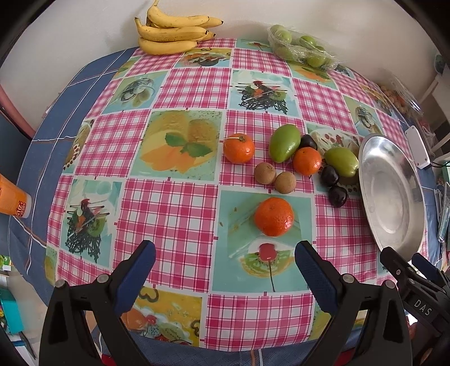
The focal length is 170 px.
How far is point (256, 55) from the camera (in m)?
0.313
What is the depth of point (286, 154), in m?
0.194
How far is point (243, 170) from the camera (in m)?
0.213
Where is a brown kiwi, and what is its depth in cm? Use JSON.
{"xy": [285, 182], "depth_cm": 18.7}
